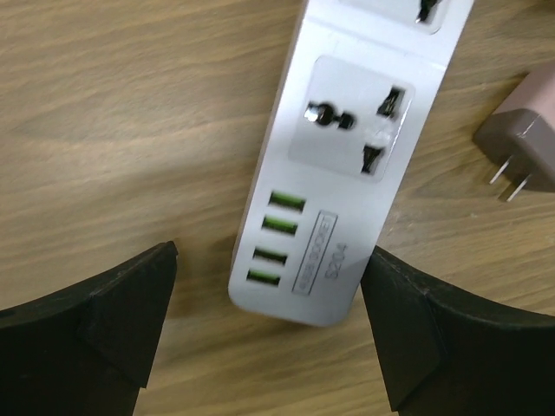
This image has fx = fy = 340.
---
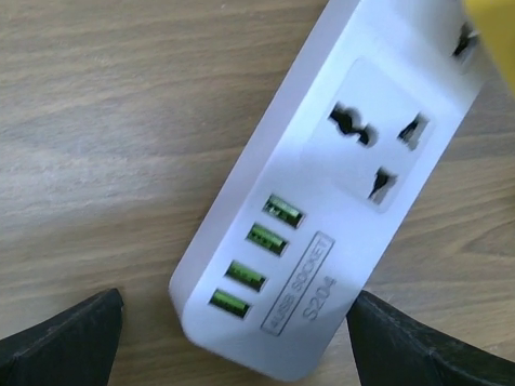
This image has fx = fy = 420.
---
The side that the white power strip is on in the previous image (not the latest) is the right.
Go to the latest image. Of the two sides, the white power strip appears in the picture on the right.
